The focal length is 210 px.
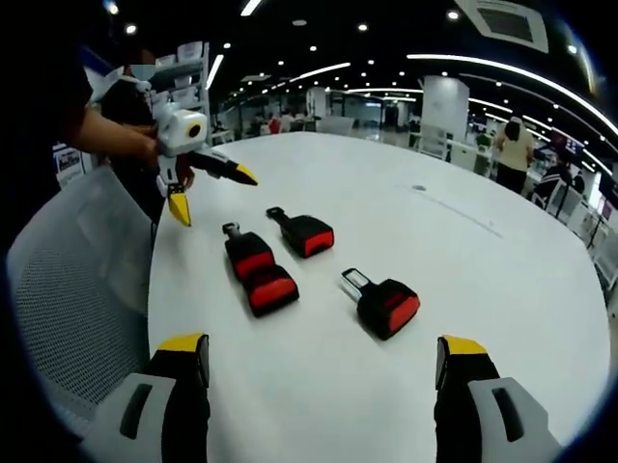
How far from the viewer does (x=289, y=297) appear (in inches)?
7.82

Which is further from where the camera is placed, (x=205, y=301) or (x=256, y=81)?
(x=256, y=81)

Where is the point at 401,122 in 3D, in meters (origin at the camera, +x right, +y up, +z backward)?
(2.405, 3.244, -4.709)

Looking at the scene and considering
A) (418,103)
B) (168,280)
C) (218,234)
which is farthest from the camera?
(418,103)

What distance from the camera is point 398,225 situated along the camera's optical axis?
13.28 inches

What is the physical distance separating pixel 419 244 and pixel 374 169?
41.8cm

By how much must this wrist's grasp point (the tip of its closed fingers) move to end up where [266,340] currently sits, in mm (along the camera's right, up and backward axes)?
(-49, -33, -47)

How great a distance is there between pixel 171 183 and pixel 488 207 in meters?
0.731

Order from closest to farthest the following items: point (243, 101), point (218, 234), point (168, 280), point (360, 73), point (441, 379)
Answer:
point (441, 379)
point (168, 280)
point (218, 234)
point (360, 73)
point (243, 101)

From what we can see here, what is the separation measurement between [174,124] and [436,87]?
565.7 centimetres

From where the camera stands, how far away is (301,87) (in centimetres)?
522.8

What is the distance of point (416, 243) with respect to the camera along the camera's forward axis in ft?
0.963

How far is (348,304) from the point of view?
0.679 feet

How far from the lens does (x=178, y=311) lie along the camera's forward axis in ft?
0.624

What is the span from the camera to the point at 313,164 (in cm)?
66.7

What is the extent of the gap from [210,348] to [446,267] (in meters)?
0.305

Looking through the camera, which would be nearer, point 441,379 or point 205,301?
point 441,379

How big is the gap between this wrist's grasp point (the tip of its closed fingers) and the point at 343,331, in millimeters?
65

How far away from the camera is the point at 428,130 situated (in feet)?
8.810

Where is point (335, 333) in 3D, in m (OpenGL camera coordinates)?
(0.019, -0.089, -0.179)

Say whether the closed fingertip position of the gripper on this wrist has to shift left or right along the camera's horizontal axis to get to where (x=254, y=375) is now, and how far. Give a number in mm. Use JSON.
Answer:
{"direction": "left", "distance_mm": 56}

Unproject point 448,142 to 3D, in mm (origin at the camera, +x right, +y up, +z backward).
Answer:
(2133, 1547, -2504)

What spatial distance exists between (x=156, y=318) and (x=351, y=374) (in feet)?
0.726

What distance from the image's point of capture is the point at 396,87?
14.413 feet

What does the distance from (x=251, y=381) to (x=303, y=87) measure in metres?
7.123

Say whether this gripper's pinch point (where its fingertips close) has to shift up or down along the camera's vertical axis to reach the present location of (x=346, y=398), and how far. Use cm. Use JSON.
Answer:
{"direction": "down", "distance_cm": 6.5}

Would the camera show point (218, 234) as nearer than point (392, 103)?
Yes
